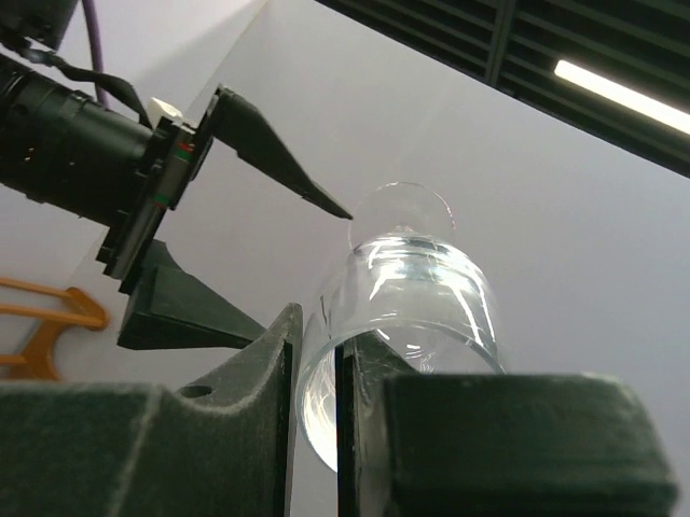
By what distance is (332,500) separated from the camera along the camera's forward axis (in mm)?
614

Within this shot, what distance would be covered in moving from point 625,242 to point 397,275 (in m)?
0.618

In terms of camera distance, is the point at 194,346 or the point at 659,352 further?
the point at 659,352

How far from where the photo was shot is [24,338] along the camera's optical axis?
2.396 feet

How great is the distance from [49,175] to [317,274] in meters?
0.503

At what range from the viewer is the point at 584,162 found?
2.090 ft

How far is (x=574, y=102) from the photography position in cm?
225.5

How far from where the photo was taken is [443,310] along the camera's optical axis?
0.374ft

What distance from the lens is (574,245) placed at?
61.9 cm

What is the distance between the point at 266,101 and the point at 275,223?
0.223 meters

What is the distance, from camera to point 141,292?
0.218 m

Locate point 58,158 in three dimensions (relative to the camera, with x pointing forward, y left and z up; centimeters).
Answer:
(19.1, 13.1, 4.7)

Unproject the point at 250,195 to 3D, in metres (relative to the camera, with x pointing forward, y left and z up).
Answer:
(0.722, 0.162, 0.114)

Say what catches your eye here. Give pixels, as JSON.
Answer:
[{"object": "wine glass", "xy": [415, 280]}]

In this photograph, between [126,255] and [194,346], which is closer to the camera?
[126,255]

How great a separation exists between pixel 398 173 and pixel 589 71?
6.197 feet

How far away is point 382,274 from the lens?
127 millimetres
